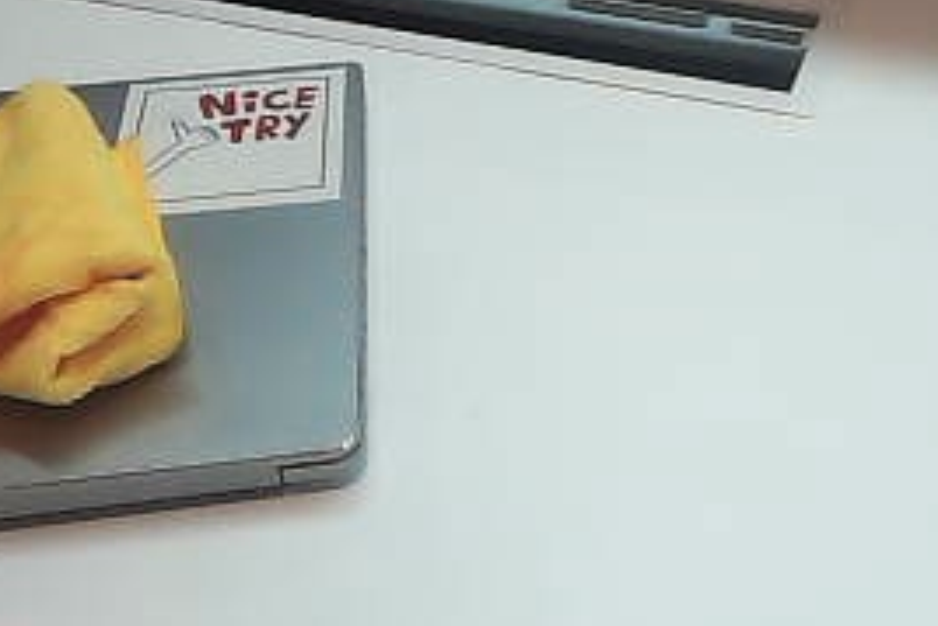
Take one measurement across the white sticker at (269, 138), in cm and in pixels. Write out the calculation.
Real span ~ 8.0 cm
Edges: (142, 148), (341, 133)
Span in pixels = sqrt((341 - 142)**2 + (148 - 133)**2) = 200 px
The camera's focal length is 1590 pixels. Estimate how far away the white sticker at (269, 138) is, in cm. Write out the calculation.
Distance from the camera = focal length * real span / span in pixels = 1590 * 8.0 / 200 = 63.6 cm
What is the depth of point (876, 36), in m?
0.735
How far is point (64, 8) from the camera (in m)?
0.764
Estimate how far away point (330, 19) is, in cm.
75.6
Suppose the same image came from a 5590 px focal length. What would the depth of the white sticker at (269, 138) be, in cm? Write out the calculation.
Distance from the camera = focal length * real span / span in pixels = 5590 * 8.0 / 200 = 223.6 cm
